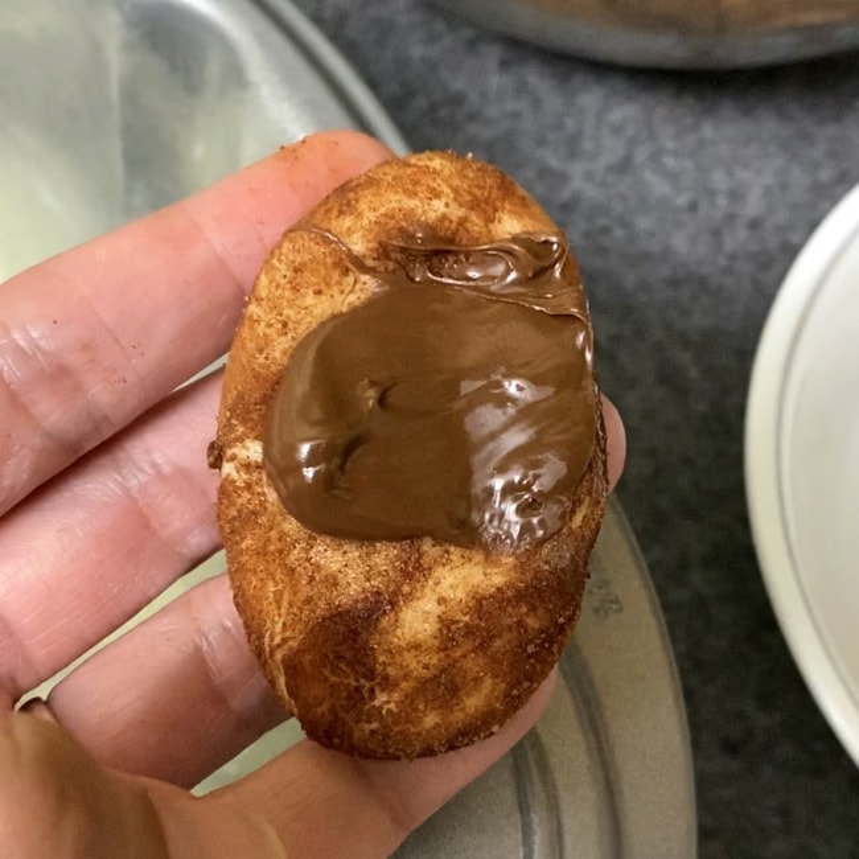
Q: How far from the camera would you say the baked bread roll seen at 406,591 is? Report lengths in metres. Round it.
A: 0.20m.
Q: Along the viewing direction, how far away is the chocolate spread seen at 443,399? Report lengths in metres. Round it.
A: 0.20m.
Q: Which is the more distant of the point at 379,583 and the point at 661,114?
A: The point at 661,114.
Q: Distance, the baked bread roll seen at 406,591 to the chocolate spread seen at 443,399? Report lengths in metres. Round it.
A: 0.02m.
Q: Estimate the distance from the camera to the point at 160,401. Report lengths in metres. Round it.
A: 0.25m.
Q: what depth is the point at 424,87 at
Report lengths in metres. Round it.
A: 0.30m.
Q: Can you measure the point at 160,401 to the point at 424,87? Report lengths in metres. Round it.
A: 0.09m.
